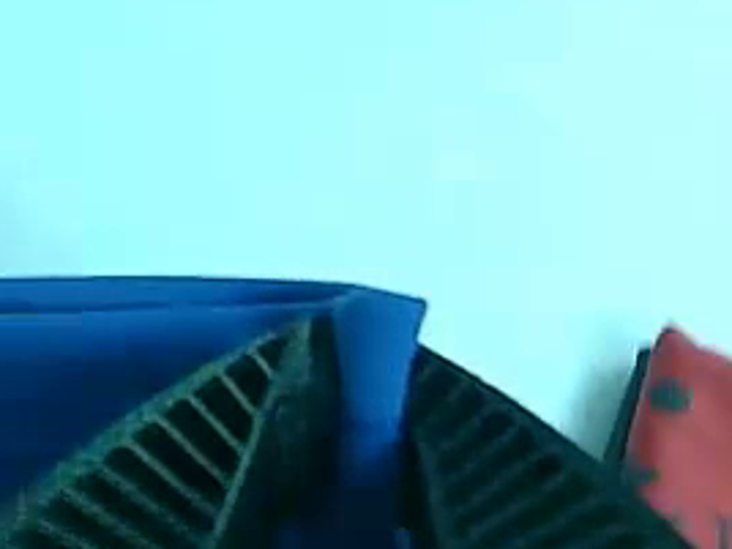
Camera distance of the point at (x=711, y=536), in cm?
The point at (x=711, y=536) sits about 28.9 centimetres away.
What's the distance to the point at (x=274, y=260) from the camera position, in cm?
Roughly 34.1 centimetres.
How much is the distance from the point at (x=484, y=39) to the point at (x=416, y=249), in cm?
About 7.9 centimetres.
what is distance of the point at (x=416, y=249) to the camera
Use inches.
Somewhere near 13.6 inches.
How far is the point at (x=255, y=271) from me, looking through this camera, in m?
Around 0.344 metres.
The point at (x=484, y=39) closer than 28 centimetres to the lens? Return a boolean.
false
